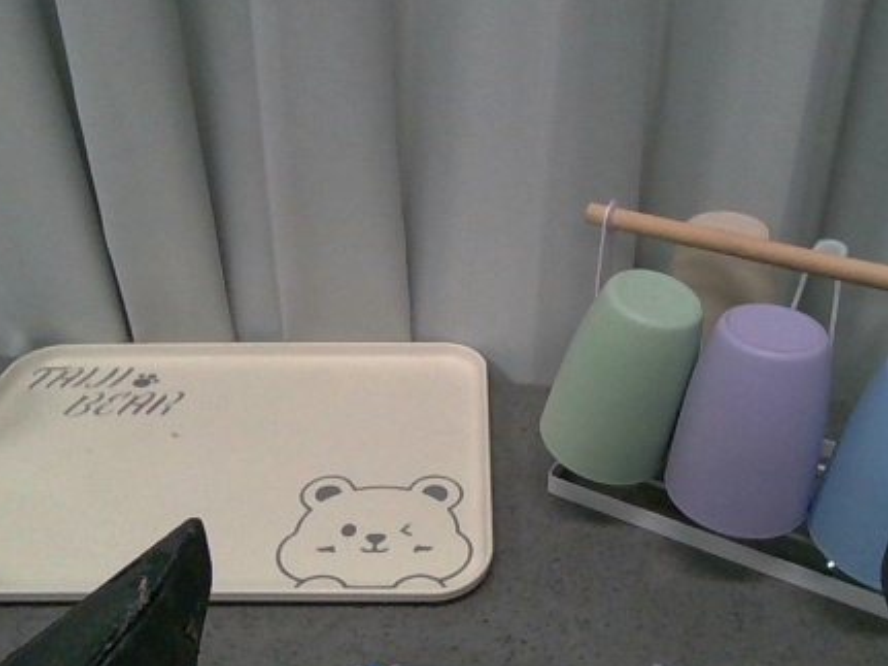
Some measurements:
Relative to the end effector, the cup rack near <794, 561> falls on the right.
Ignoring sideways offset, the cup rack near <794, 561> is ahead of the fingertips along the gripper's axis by 26 cm.
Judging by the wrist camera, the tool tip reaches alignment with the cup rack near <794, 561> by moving down.
